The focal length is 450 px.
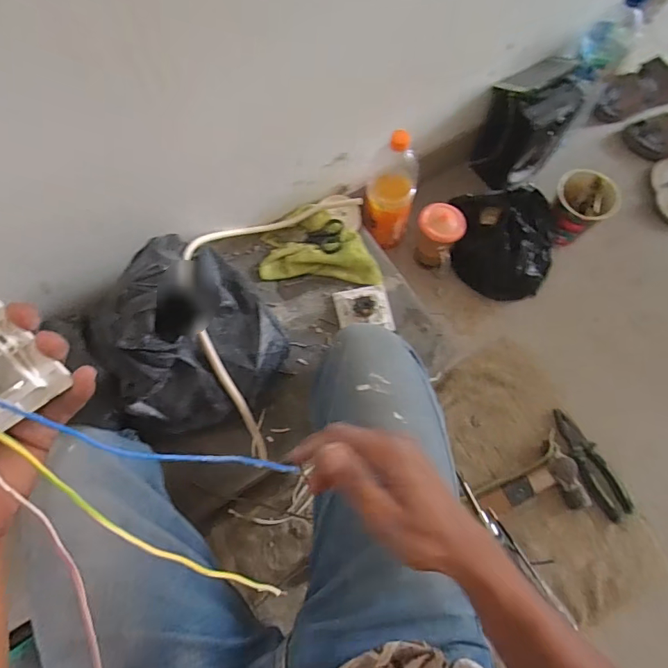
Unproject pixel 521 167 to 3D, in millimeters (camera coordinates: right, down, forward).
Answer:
(373, -332, 889)

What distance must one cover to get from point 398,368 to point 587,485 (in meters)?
0.437

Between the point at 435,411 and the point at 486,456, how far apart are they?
26.5cm

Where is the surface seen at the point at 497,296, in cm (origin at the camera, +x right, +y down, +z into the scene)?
(31.4, -7.3, 85.8)

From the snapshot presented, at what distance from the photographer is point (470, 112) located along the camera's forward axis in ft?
2.712

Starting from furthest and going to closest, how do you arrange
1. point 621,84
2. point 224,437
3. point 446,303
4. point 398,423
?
point 621,84
point 446,303
point 224,437
point 398,423

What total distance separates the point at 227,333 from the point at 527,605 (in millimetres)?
476

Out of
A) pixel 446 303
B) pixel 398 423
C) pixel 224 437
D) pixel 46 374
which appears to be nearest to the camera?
pixel 46 374

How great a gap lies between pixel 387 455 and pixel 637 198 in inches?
38.85

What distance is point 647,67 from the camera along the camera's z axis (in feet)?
3.281

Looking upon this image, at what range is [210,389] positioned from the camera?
608 millimetres

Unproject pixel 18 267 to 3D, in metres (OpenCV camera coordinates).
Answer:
(-0.384, -0.081, 0.544)

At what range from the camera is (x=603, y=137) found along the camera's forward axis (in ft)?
3.299

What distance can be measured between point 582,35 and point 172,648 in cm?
108.7

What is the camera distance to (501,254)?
822 mm

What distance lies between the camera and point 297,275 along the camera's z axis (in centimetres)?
77.5

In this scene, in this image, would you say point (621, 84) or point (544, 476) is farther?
point (621, 84)

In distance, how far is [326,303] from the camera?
76.1 centimetres

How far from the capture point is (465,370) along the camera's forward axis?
808 mm

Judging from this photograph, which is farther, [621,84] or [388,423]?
[621,84]

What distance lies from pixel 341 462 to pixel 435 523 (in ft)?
0.254

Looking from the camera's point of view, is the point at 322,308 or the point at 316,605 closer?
the point at 316,605

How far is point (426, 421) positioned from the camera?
0.533 m
